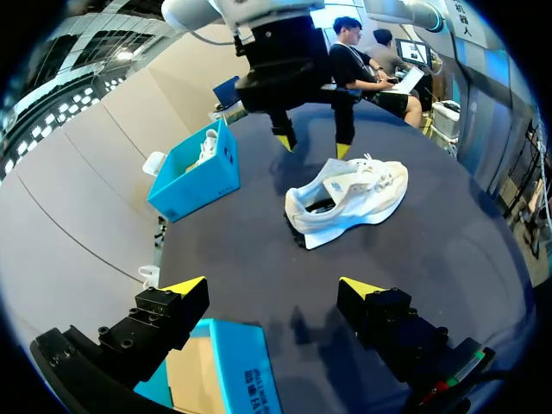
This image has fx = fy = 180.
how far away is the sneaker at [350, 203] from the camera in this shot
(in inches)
11.2 in.

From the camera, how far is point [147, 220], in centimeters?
181.1 cm.

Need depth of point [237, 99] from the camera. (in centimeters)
158.9 cm.

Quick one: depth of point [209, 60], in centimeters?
162.0 cm.

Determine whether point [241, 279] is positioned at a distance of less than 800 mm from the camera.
Yes.

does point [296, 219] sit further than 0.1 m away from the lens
Yes.

